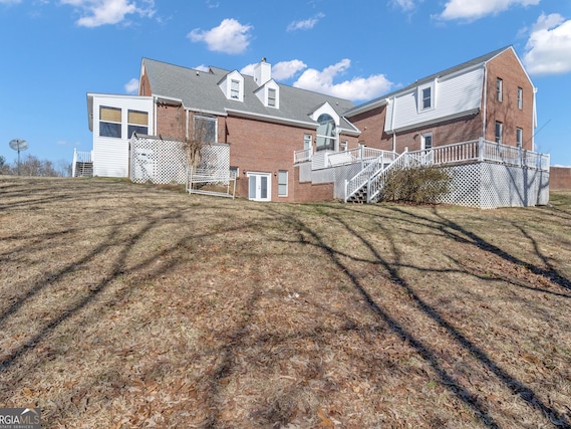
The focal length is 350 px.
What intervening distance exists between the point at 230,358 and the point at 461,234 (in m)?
6.68

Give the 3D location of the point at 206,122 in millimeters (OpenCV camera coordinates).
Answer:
(-4263, -4986, 18917)

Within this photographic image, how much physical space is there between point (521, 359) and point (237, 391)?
2825mm

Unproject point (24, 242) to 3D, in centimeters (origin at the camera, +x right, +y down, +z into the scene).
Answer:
(-393, 42, 539)

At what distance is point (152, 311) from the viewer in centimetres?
381

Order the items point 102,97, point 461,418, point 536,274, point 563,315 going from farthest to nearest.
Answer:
point 102,97 → point 536,274 → point 563,315 → point 461,418

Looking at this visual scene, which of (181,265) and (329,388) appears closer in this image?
(329,388)

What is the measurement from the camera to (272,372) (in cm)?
299

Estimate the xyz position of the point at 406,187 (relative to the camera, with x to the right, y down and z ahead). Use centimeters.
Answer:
(462, -104, 1307)

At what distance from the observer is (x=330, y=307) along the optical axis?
4.21 meters

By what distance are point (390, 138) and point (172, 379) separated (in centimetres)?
2256

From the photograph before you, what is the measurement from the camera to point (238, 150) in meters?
20.3

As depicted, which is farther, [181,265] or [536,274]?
[536,274]

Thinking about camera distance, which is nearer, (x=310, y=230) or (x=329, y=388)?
(x=329, y=388)

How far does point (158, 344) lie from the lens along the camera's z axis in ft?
10.8

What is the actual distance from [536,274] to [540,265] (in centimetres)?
60

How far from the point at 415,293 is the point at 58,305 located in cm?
436

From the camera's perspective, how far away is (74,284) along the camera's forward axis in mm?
4267

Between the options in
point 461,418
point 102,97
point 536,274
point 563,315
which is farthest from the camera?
point 102,97

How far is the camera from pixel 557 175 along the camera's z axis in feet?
84.2

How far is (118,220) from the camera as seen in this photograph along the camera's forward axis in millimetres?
6742

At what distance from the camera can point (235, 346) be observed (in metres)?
3.33

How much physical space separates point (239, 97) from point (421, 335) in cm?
2012
